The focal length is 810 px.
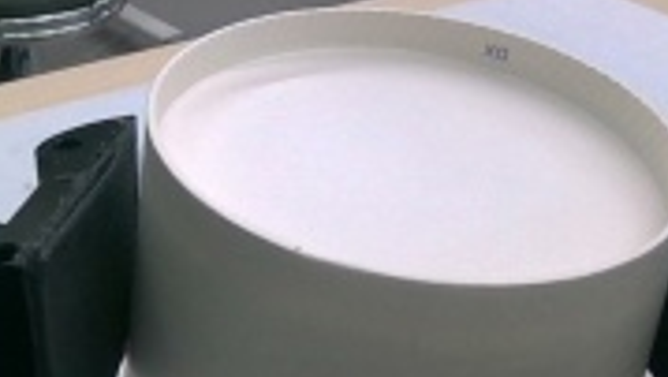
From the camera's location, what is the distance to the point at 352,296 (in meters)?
0.070

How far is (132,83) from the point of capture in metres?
0.460

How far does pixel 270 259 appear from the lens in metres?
0.072

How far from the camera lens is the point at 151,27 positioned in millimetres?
1838

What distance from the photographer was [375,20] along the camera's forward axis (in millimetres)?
115

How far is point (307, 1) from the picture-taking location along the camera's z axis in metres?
2.271

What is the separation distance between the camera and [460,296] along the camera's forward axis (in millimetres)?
70

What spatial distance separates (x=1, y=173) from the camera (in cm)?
37.1

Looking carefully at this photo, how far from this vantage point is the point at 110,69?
476 millimetres
